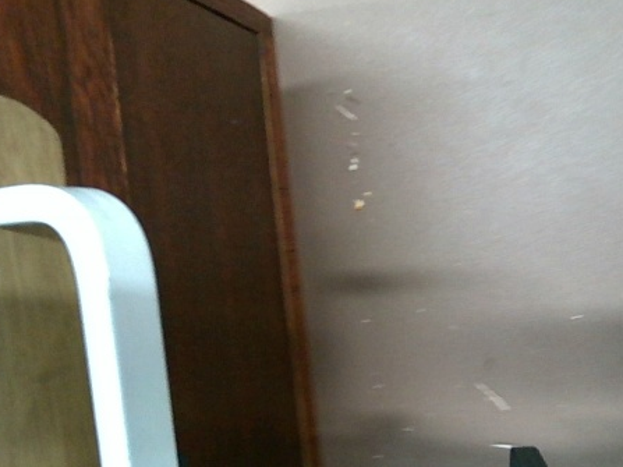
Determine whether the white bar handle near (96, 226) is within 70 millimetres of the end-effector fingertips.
No.
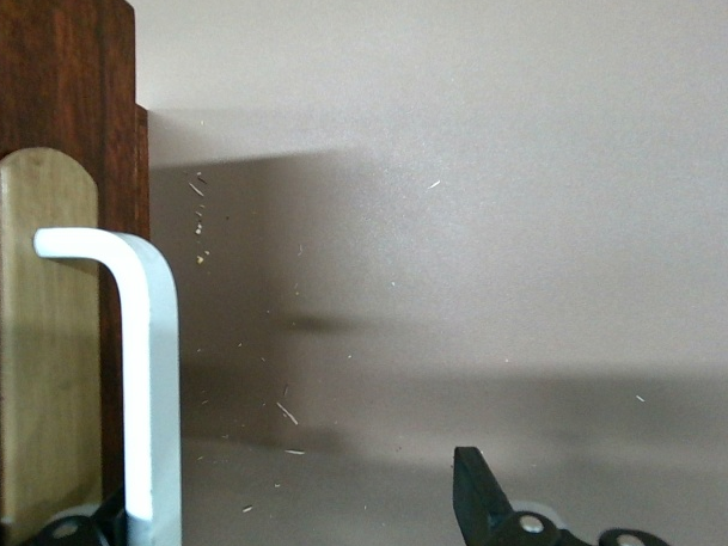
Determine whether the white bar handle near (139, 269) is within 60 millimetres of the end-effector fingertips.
No.
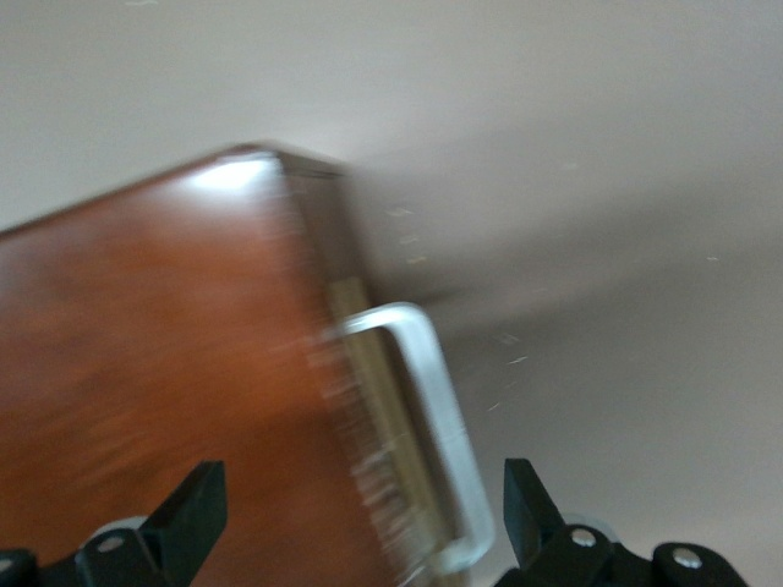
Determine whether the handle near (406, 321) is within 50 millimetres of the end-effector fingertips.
No.
